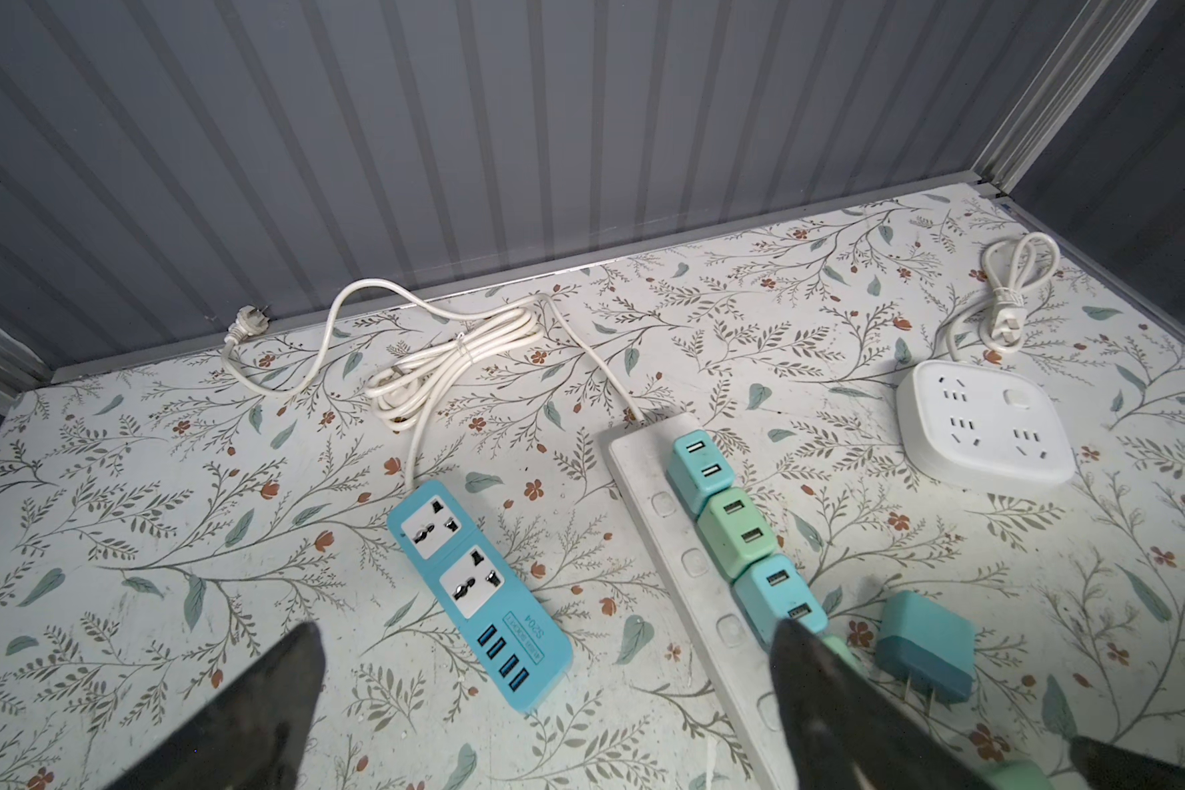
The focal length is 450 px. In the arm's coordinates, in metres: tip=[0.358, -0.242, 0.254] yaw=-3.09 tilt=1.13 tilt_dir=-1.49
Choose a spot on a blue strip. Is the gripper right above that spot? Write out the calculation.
Blue strip: at (480, 585)
Going straight down, the gripper lands at: (568, 725)
Gap right in the picture ≈ -0.056 m
Gap up in the picture ≈ 0.072 m
Picture right, in the arm's axes = (cos(yaw), sin(yaw)) = (cos(-3.09), sin(-3.09)) = (-0.999, -0.052)
Picture up, in the arm's axes = (-sin(yaw), cos(yaw)) = (0.052, -0.999)
Move = gap right * picture right + gap up * picture up = -0.056 * (-0.999, -0.052) + 0.072 * (0.052, -0.999) = (0.060, -0.069) m
Goal = tip + move = (0.358, -0.242) + (0.060, -0.069) = (0.418, -0.311) m
Length of the move = sqrt(0.060^2 + (-0.069)^2) = 0.091 m
Lined up (within 0.02 m)? 0.091 >= 0.02, so no
